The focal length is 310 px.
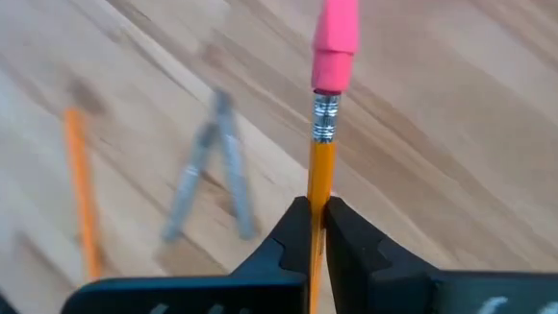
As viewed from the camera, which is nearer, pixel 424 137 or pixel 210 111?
pixel 424 137

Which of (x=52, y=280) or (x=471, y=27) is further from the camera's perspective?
(x=52, y=280)

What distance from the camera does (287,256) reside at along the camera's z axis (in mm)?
66

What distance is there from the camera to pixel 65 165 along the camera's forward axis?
0.239 metres

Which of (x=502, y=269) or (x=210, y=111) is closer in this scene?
(x=502, y=269)

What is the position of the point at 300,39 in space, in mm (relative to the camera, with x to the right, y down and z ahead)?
(11, -58, 155)

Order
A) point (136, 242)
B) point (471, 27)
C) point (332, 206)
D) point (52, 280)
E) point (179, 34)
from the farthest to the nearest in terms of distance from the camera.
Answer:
point (52, 280)
point (136, 242)
point (179, 34)
point (471, 27)
point (332, 206)

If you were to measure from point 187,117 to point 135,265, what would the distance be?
126 mm

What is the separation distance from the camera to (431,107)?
0.460 feet

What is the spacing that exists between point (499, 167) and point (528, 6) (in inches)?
2.63

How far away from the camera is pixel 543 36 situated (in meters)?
0.120

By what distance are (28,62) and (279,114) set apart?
0.641ft

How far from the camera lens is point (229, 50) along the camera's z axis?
0.170 m

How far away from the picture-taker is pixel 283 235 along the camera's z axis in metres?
0.076

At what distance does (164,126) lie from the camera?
0.645 feet

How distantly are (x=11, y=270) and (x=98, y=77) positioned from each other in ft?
0.745

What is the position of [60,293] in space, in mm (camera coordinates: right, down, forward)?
(-193, 121, 280)

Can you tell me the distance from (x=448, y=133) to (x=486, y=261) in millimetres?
66

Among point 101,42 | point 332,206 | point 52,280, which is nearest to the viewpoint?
point 332,206

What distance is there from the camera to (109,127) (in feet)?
0.702

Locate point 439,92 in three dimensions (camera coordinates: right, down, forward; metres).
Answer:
(0.072, -0.029, 0.138)

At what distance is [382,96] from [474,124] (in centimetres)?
4.2

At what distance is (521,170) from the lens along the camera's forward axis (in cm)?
13.2
